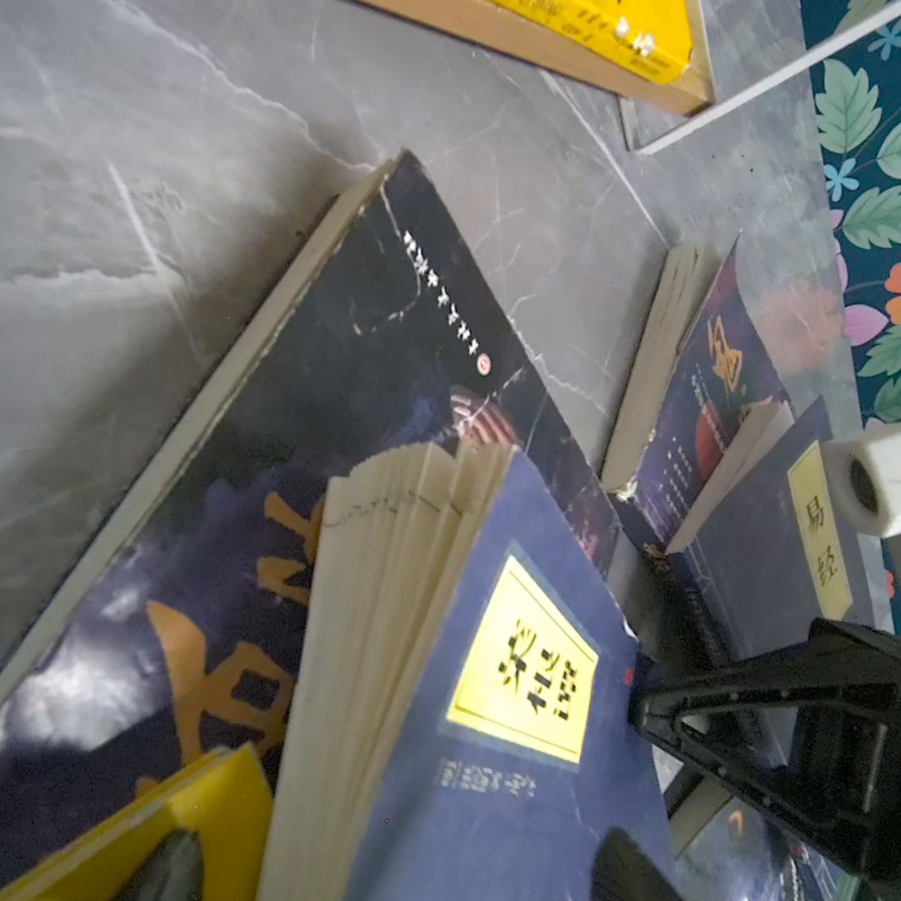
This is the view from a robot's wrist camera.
Q1. Suppose the image is mirrored top-to-bottom; is the yellow book seen at x=615, y=6 then positioned lower in it than the black-backed book seen at x=378, y=357?
A1. Yes.

Q2. Hit the yellow book seen at x=615, y=6 from its right side, as seen in the image: would it move toward the picture's middle?
A2. Yes.

Q3. To stop the black-backed book seen at x=378, y=357 from being pushed sideways into the yellow book seen at x=615, y=6, which side of the black-backed book seen at x=378, y=357 should a stopper go on, left or right, as the camera sees it?
A3. Right.

